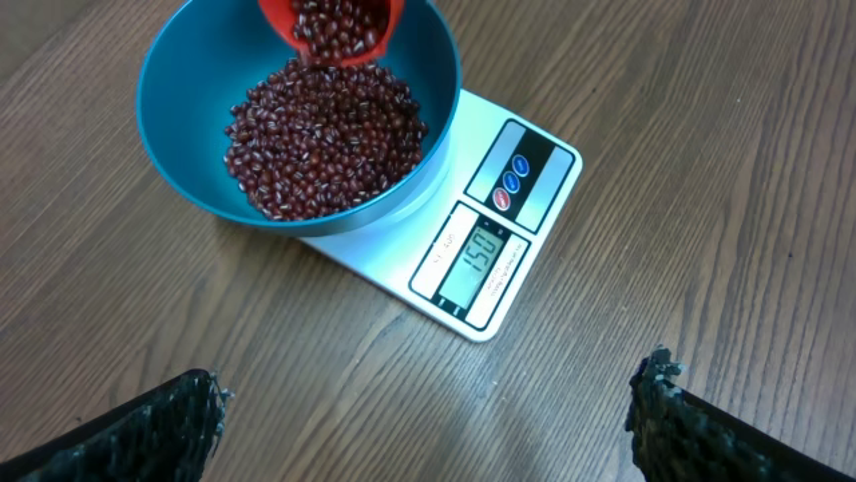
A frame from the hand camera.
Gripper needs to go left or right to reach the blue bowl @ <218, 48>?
left
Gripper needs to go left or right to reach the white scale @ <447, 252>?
right
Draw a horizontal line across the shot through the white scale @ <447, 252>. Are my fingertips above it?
No.
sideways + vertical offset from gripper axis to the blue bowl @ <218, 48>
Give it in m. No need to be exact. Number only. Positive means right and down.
[-0.13, -0.06]
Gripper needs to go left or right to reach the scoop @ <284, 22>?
left
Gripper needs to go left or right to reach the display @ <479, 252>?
right
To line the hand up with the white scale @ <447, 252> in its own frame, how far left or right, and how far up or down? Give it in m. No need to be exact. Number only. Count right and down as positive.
[0.01, 0.06]
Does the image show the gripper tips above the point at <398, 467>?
Yes.
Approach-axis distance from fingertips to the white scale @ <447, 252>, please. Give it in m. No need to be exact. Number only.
0.18
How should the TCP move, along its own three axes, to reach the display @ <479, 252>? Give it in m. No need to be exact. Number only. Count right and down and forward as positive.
[0.03, 0.06, 0.18]
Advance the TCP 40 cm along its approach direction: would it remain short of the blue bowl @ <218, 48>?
No.
